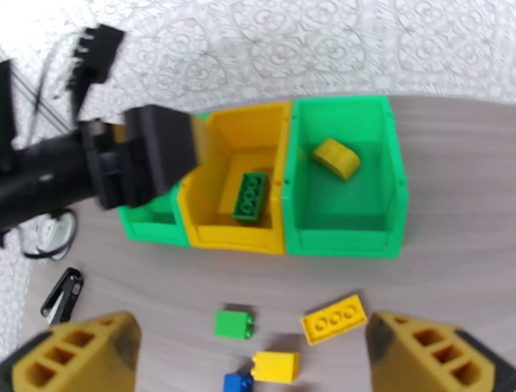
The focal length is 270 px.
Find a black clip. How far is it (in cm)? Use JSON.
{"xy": [66, 294], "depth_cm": 37.1}
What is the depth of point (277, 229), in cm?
27.1
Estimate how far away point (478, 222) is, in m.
0.236
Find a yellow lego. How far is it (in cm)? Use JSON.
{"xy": [337, 157], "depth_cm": 32.4}
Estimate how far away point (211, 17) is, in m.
0.344
